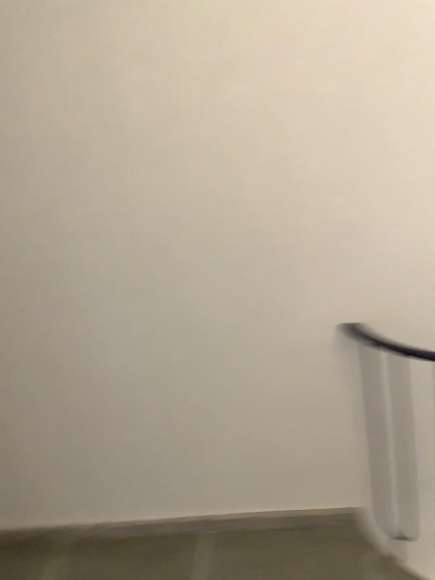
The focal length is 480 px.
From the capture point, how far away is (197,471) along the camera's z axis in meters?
2.17

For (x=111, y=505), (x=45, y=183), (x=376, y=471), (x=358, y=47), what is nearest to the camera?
(x=358, y=47)

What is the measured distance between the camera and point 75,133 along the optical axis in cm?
184

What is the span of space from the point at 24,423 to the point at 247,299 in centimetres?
117

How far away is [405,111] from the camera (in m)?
1.72

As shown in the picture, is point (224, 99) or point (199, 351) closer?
point (224, 99)

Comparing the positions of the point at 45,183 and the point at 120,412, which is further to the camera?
the point at 120,412

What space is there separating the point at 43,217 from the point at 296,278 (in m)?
1.04

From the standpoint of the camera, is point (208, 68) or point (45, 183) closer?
point (208, 68)

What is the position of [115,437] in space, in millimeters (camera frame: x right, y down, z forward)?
(-452, 688, 2166)

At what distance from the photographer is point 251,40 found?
170 cm

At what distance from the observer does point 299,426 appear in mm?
2064

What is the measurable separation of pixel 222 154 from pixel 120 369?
39.1 inches

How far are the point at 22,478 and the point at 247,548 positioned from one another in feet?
3.55

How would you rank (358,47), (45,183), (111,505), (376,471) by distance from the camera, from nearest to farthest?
(358,47), (45,183), (376,471), (111,505)

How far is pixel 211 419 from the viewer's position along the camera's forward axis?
2098 millimetres

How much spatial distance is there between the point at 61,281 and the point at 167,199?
57 cm

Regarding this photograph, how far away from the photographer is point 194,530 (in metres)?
2.20

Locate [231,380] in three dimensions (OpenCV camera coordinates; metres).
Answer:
(0.06, 0.41, 2.04)

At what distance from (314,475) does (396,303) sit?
0.84 m

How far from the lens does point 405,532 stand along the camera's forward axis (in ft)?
6.94

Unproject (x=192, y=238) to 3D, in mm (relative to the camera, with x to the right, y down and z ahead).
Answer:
(-94, -180, 1904)

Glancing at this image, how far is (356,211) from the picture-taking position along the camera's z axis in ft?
5.96
